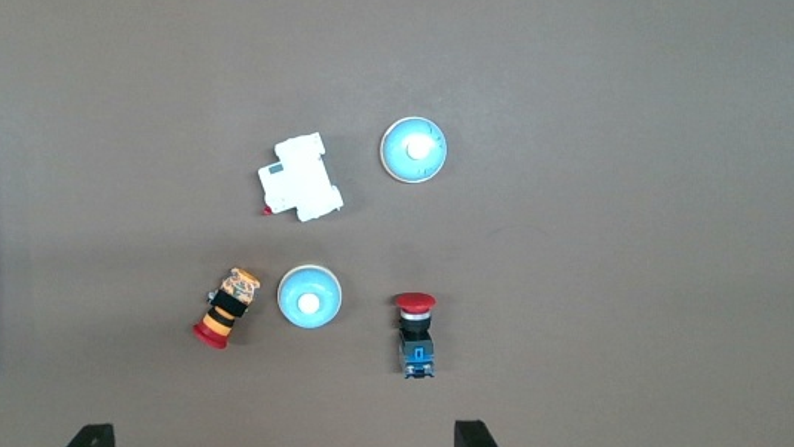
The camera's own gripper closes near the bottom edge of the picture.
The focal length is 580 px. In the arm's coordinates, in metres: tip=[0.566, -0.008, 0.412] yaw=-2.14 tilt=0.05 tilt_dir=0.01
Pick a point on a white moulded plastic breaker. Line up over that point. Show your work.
White moulded plastic breaker: at (297, 183)
Spot straight below the gripper: (319, 251)
Gap right in the picture ~ -0.019 m
Gap up in the picture ~ 0.069 m
Picture right, in the arm's axes = (cos(yaw), sin(yaw)) = (cos(-2.14), sin(-2.14)) = (-0.539, -0.842)
Picture up, in the arm's axes = (-sin(yaw), cos(yaw)) = (0.842, -0.539)
Move = gap right * picture right + gap up * picture up = -0.019 * (-0.539, -0.842) + 0.069 * (0.842, -0.539) = (0.068, -0.021) m
Target = tip + move = (0.566, -0.008) + (0.068, -0.021) = (0.634, -0.029) m
Distance to move = sqrt(0.068**2 + (-0.021)**2) = 0.071 m
Lined up before the move (within 0.02 m)? 0.071 >= 0.02, so no
